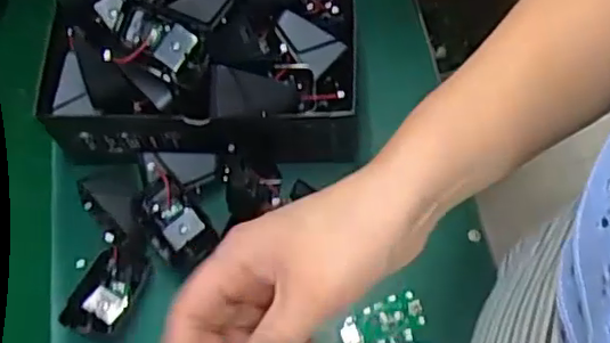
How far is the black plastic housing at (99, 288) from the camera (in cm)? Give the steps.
Edges: (133, 240), (80, 334)
Real size ≈ 8.1 cm
Size in pixels = √((133 − 80)² + (334 − 240)²) = 108 px
Focal length ≈ 670 px
Depth = focal length × real size ÷ size in pixels = 670 × 8.1 ÷ 108 = 50.2 cm
